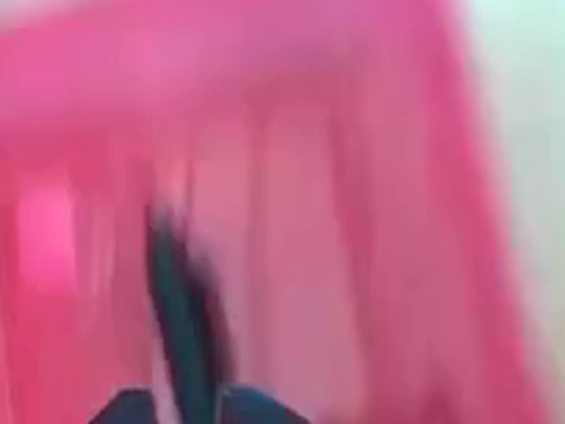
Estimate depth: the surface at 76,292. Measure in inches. 8.5 inches.
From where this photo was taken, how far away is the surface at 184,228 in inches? 8.6 inches.
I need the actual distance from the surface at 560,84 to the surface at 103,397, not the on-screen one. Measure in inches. 4.9 inches.
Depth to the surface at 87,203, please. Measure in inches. 8.8 inches.
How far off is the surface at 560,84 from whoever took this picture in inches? 8.5 inches.
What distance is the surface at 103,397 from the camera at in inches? 8.2 inches.
